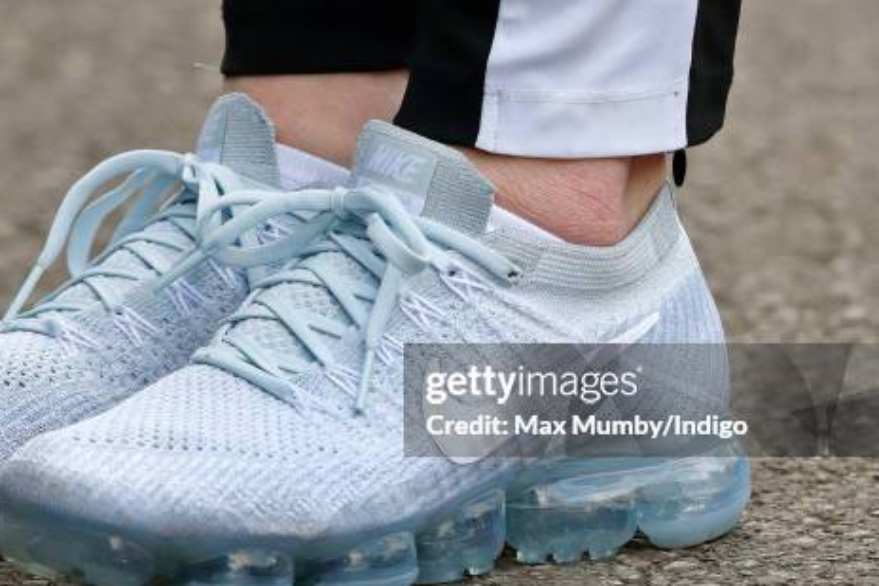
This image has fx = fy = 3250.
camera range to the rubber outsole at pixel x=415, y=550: 43.5 inches
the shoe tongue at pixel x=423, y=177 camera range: 43.8 inches
